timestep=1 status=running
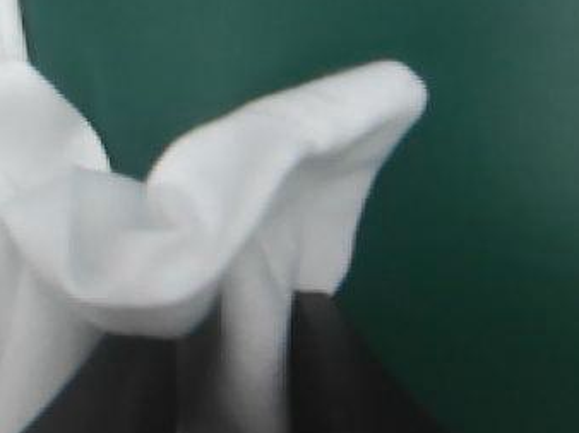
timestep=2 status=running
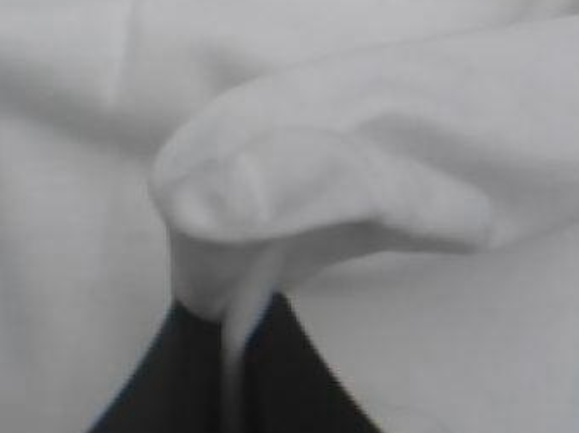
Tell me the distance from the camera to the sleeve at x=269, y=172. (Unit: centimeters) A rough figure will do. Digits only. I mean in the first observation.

11

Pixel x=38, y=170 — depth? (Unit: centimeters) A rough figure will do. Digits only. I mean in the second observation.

22

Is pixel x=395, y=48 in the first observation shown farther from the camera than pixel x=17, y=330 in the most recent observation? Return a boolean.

false

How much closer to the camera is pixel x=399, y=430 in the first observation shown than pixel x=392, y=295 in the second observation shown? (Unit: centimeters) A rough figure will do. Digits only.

13

